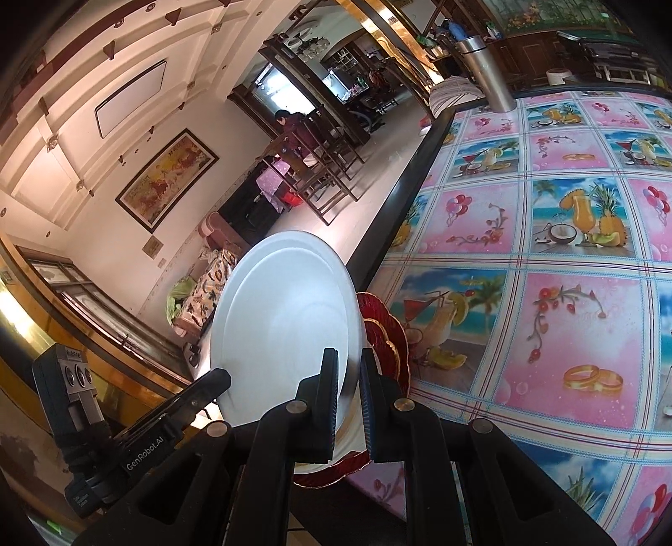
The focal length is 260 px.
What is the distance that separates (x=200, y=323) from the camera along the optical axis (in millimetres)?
3142

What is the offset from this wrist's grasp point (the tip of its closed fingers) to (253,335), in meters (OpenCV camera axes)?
(-0.073, 0.001, 0.069)

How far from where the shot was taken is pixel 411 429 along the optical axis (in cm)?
6.4

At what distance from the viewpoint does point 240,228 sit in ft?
11.824

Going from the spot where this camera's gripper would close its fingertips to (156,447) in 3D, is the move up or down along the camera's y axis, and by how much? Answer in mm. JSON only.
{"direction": "down", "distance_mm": 49}

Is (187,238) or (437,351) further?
(187,238)

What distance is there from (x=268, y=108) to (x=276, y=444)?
563.3 cm

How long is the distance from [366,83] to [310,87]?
2.056 metres

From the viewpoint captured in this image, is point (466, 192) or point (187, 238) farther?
point (187, 238)

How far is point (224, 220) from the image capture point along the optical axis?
3.339 meters

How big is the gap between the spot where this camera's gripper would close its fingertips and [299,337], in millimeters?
68

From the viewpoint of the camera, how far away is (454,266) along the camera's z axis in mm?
265

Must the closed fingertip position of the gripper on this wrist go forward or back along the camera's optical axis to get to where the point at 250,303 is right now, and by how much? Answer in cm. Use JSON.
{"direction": "forward", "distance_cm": 6.8}

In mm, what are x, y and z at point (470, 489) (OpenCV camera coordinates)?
(34, 53, 47)

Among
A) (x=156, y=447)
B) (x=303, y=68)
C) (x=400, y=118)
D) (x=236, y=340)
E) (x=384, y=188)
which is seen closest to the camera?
(x=156, y=447)

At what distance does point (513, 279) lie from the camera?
20.6 cm

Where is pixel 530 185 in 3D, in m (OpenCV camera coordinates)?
(0.240, -0.132, 0.246)

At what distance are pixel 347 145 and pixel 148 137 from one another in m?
3.514

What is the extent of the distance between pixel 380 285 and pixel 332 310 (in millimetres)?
163

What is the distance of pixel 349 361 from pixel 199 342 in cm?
374.1

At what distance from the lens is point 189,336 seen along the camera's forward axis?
315.8cm

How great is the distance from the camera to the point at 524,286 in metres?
0.194

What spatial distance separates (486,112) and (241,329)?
652 mm

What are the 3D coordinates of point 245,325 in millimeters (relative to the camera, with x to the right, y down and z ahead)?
(-79, 30, 199)

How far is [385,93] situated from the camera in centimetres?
439.4

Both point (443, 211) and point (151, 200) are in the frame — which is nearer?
point (443, 211)

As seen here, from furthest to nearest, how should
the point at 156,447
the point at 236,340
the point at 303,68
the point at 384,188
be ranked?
the point at 303,68, the point at 384,188, the point at 236,340, the point at 156,447
